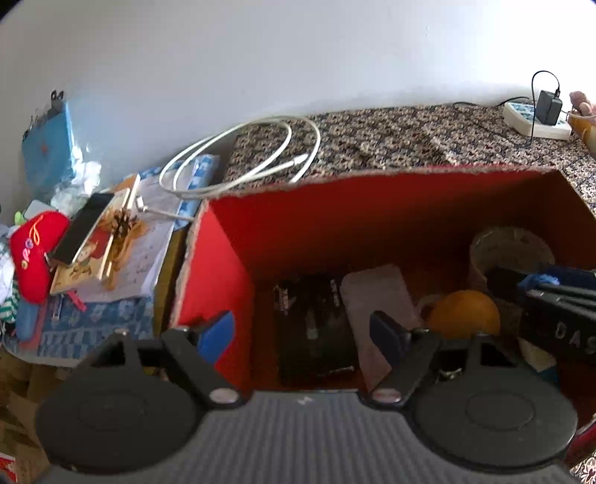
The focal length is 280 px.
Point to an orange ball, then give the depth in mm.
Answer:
(464, 315), 157 mm

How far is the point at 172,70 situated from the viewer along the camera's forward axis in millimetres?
404

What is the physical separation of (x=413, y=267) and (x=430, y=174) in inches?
3.93

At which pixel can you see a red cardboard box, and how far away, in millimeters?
(224, 268), 193 millimeters

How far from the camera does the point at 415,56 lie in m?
0.408

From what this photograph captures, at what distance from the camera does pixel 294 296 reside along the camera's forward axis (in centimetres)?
23.9

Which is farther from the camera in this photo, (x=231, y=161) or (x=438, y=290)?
(x=231, y=161)

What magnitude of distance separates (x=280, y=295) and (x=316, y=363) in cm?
7.0

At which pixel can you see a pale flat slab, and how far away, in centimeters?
(376,294), 20.1 centimeters

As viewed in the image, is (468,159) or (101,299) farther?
(468,159)

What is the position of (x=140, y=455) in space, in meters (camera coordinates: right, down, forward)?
(-0.032, 0.040, 0.035)

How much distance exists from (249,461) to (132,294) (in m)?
0.339

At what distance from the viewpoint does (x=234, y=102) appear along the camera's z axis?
47.5 centimetres

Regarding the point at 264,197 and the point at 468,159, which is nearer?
the point at 264,197

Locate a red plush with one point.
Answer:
[35, 253]

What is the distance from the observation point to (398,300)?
0.198 m

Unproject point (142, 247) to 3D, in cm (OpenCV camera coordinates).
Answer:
(-23.5, -0.1, 34.7)

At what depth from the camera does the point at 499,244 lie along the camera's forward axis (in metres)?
0.203

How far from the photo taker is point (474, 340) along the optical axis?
0.261 feet

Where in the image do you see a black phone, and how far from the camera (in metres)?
(84, 227), 0.366 metres

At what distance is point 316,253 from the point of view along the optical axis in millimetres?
224

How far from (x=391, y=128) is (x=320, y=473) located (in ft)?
1.586

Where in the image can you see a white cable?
(242, 156)
